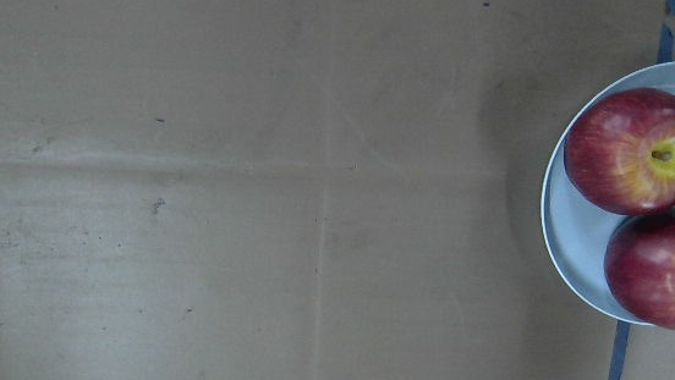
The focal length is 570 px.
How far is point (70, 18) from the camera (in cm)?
38.7
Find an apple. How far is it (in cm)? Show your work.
Location: (619, 154)
Opposite edges: (619, 92), (619, 213)
Span in pixels = 213 − 92 = 121 px
Actual span ≈ 7.5 cm
Distance = focal length × actual span / span in pixels = 570 × 7.5 / 121 = 35.3 cm
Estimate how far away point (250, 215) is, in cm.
41.2
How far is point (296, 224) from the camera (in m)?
0.413
